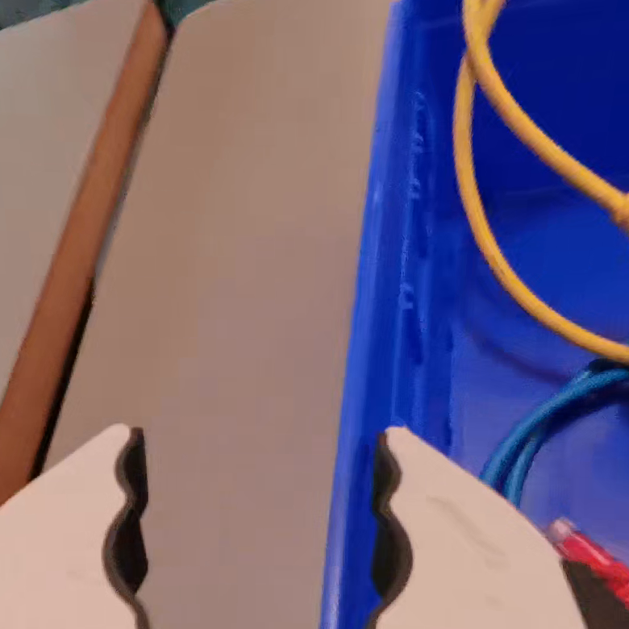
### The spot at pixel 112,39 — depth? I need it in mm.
506 mm.

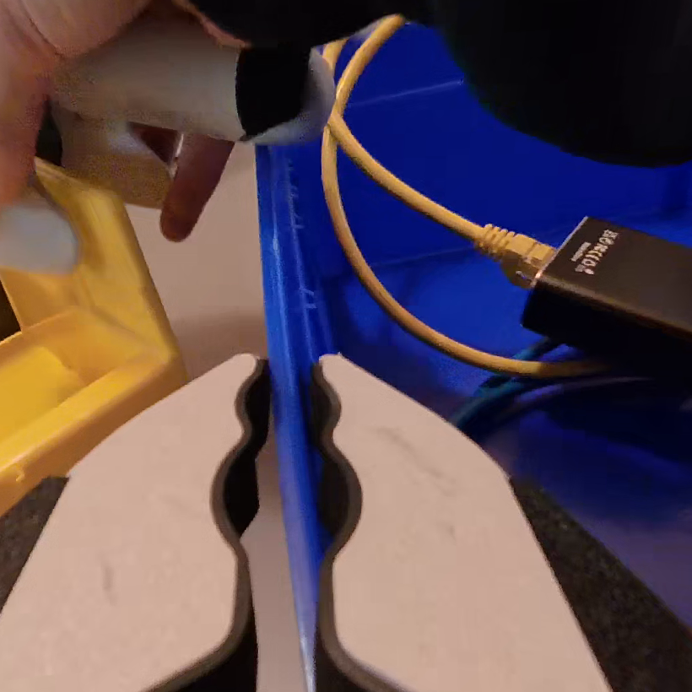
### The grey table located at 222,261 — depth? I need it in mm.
373 mm.

